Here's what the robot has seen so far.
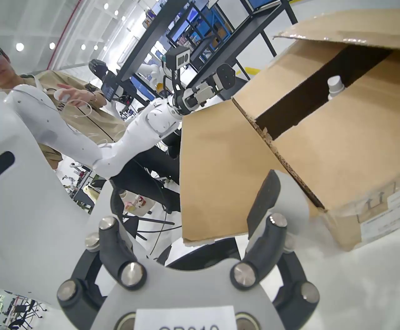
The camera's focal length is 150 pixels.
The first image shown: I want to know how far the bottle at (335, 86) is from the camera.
18.2 centimetres

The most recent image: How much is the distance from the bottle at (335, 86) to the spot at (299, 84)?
5.1 centimetres

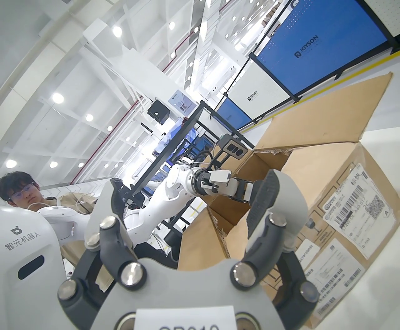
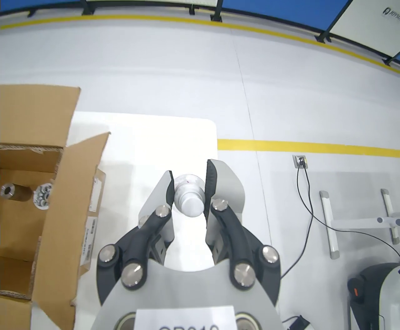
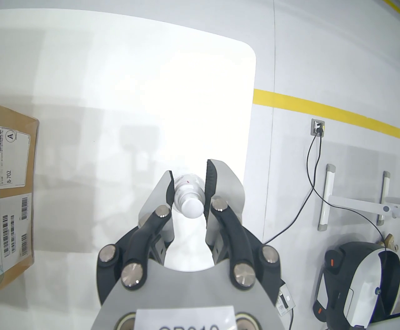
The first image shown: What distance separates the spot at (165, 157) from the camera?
103.4 centimetres

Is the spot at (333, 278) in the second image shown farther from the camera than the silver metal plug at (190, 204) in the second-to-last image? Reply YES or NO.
YES

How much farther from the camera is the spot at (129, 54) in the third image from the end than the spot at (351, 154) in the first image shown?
377.2 centimetres

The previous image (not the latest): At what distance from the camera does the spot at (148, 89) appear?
128.8 centimetres

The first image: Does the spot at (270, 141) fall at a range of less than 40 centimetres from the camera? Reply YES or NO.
YES

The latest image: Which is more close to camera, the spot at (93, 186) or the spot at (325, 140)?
The spot at (93, 186)

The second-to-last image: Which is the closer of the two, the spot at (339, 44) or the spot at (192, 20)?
The spot at (192, 20)

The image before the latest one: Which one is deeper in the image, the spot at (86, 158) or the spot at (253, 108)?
The spot at (253, 108)

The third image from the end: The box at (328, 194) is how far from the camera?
17.8 centimetres

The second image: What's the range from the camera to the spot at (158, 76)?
404.1 centimetres

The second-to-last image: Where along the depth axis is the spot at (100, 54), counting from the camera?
137.2 centimetres

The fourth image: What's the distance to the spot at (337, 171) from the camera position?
104.8 centimetres

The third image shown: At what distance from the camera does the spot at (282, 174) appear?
111.3 centimetres

